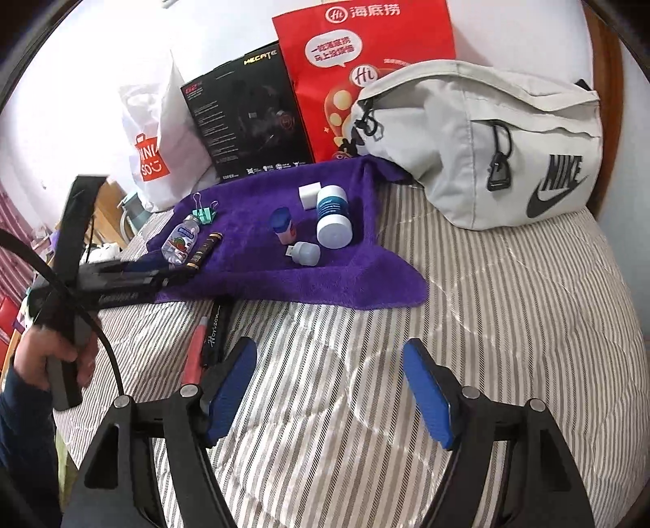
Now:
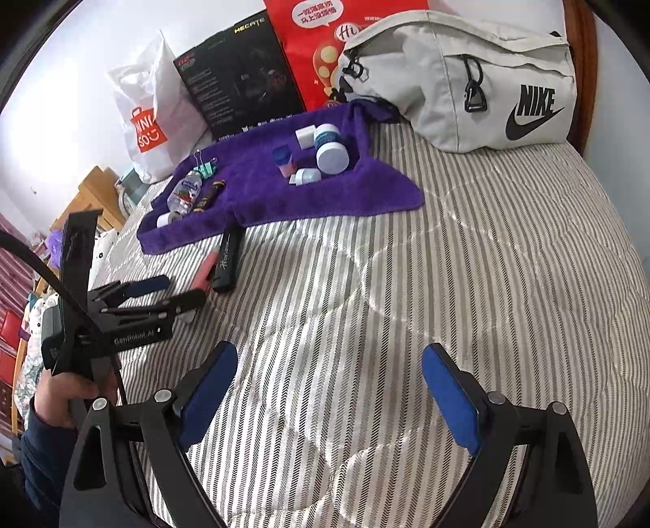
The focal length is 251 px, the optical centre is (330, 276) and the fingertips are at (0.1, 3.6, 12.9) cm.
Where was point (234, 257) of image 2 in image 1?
[223, 332]
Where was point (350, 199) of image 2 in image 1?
[348, 292]
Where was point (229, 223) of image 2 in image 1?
[220, 294]
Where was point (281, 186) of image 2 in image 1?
[277, 260]
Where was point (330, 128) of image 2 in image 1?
[336, 191]
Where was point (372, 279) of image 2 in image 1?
[360, 387]
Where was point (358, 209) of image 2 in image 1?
[355, 302]
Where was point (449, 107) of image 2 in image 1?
[469, 182]
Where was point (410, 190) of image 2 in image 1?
[414, 284]
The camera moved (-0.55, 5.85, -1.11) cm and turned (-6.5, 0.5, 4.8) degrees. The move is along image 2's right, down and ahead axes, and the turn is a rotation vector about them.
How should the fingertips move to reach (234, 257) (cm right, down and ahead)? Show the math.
Same point in image 1: (223, 332)
Lens distortion: too large to triangulate
Depth ≈ 23.9 cm
Right of the camera ≈ -9.7 cm
Down from the camera ≈ -1.9 cm
From the fingertips = (right, down, depth) − fingertips = (-9.7, -1.9, 23.9) − (0.1, 3.6, 12.9) = (-9.8, -5.5, 11.0) cm
Between the fingers? no
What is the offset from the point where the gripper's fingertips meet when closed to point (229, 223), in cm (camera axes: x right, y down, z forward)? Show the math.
Same point in image 1: (220, 294)
Lens distortion: too large to triangulate
Depth ≈ 25.7 cm
Right of the camera ≈ -11.2 cm
Down from the camera ≈ -5.9 cm
From the fingertips = (right, down, depth) − fingertips = (-11.2, -5.9, 25.7) − (0.1, 3.6, 12.9) = (-11.3, -9.5, 12.8) cm
Between the fingers? no
